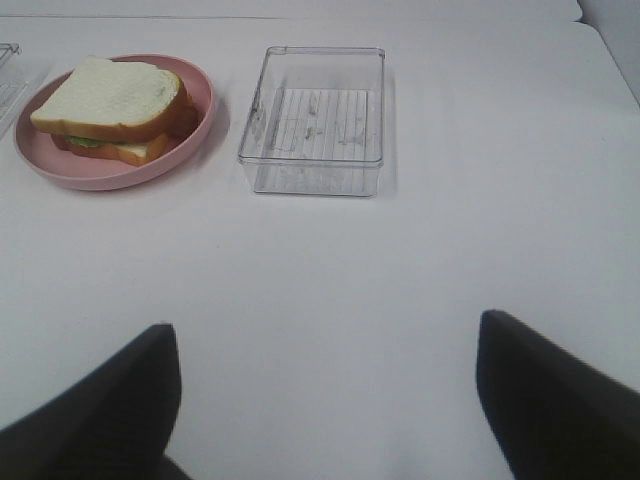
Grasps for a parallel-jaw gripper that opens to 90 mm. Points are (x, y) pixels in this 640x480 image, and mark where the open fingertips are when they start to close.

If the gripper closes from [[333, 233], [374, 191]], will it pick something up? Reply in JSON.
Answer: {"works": false, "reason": "finger_hits_object"}

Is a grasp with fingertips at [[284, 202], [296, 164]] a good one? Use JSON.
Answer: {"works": true}

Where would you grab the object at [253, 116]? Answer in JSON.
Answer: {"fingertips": [[225, 163], [270, 156]]}

